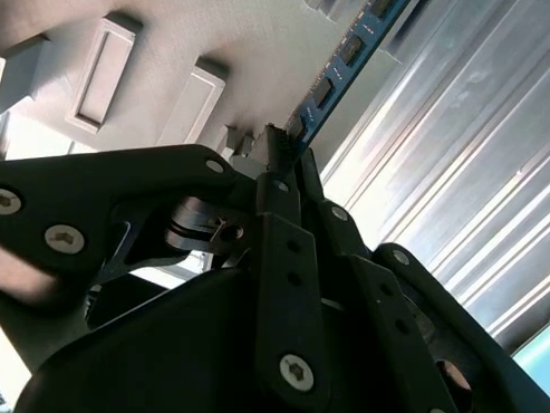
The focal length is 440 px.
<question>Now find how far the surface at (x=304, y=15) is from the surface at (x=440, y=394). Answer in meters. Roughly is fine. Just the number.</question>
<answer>0.18</answer>
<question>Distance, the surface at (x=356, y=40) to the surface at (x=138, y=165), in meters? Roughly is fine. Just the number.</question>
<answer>0.09</answer>
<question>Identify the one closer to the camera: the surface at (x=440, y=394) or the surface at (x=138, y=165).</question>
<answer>surface at (x=440, y=394)</answer>
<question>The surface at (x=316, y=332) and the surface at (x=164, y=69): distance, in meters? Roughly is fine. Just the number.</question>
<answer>0.18</answer>
